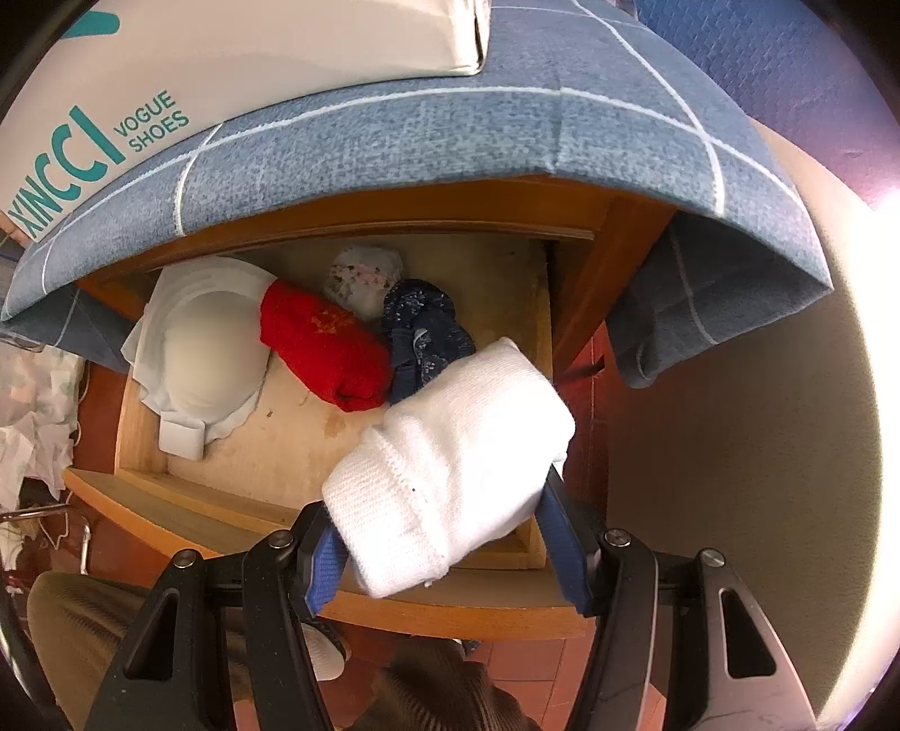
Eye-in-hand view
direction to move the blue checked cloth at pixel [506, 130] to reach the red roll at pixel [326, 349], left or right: left
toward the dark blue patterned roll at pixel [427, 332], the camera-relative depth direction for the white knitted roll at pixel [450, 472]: farther
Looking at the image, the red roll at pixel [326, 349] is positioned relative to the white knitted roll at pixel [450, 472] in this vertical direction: up.
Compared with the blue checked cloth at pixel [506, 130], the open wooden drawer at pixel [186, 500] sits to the left in the photo.
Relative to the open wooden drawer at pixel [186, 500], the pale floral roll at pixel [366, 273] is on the right in the image.
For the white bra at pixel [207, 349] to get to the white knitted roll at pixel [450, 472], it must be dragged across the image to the right.
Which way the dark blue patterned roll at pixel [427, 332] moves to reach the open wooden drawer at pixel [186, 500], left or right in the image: left.
